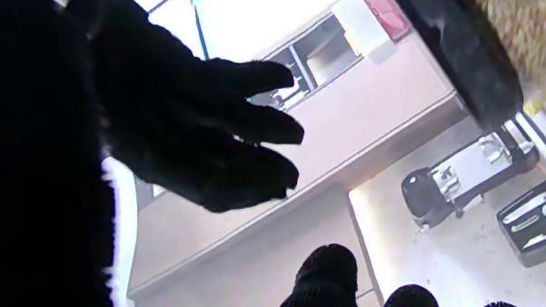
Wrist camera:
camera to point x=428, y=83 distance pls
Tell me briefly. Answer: Estimated at 91.0 centimetres.
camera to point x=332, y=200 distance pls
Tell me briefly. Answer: Estimated at 98.3 centimetres.
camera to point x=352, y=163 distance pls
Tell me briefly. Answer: Estimated at 94.3 centimetres.
